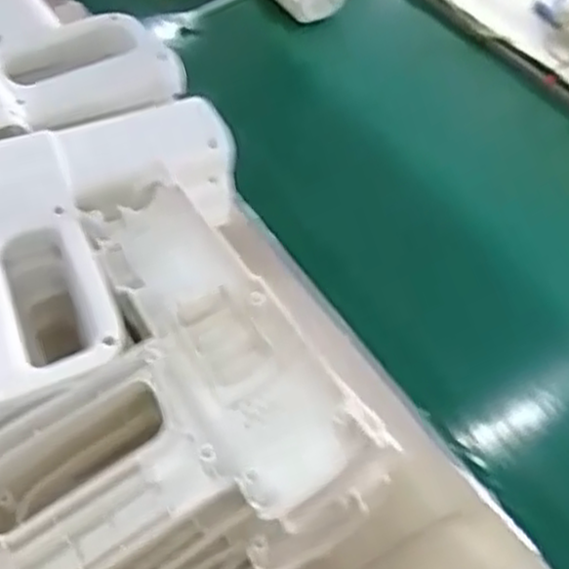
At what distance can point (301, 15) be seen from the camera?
87.5 cm

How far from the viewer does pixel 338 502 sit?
0.393 metres

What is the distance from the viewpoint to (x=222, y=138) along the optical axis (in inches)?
18.91

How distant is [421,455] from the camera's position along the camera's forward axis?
52.6 centimetres

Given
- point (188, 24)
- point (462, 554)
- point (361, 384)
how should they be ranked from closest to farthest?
1. point (462, 554)
2. point (361, 384)
3. point (188, 24)

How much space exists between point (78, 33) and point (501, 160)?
51.8 cm

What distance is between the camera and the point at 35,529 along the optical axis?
329 millimetres

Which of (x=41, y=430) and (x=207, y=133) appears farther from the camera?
(x=207, y=133)

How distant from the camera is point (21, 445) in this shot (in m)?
0.357

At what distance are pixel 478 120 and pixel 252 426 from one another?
605mm

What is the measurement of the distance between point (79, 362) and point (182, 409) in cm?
5.6

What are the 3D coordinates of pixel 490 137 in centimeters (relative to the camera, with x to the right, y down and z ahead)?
(22.8, -16.5, 87.9)

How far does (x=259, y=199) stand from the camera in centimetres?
89.1

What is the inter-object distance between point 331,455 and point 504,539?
192mm

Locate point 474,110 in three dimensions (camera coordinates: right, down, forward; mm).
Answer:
(211, -195, 876)

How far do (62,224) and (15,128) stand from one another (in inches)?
3.15

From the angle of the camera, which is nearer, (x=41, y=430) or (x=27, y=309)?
(x=41, y=430)

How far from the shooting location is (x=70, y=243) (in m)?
0.440

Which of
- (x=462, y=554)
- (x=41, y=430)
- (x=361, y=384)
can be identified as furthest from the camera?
(x=361, y=384)

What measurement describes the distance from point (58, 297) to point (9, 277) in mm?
41

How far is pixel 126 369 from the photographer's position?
379 mm

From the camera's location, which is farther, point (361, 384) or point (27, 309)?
point (361, 384)

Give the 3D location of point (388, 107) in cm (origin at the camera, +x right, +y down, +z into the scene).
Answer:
(11.9, -20.3, 89.0)
